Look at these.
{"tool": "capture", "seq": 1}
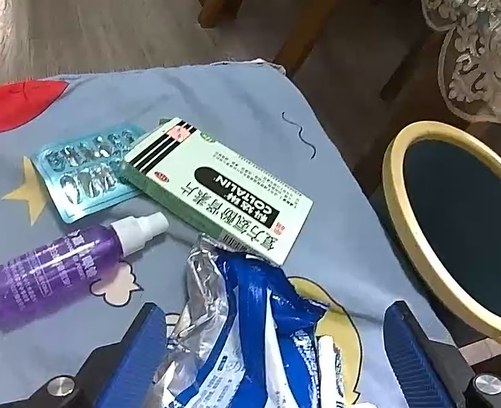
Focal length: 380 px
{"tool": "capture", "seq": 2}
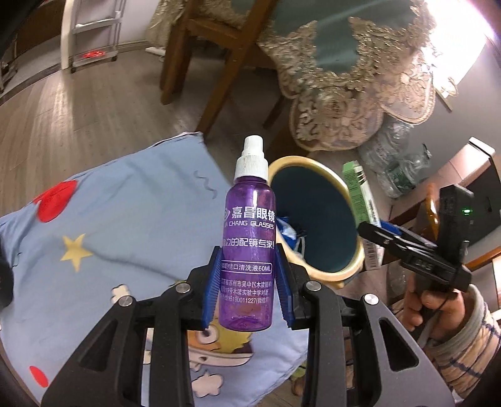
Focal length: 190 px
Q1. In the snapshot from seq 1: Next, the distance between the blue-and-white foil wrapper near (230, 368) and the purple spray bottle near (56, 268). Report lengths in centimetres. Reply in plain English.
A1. About 11.0 centimetres.

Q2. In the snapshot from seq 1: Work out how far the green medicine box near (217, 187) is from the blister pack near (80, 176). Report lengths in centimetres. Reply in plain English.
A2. Roughly 9.5 centimetres in a straight line.

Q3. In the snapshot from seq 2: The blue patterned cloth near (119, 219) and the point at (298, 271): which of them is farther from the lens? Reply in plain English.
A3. The blue patterned cloth near (119, 219).

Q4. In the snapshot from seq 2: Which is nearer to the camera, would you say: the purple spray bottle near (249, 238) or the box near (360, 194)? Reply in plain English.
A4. The nearer one is the purple spray bottle.

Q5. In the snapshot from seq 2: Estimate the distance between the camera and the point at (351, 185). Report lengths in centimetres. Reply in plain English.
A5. The camera is 19.2 centimetres from the point at (351, 185).

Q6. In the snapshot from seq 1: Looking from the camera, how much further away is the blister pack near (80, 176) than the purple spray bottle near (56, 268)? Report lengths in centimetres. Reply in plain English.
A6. Roughly 5.1 centimetres farther from the camera.

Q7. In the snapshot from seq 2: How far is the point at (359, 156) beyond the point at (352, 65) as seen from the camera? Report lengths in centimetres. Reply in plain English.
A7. Something like 96.8 centimetres.

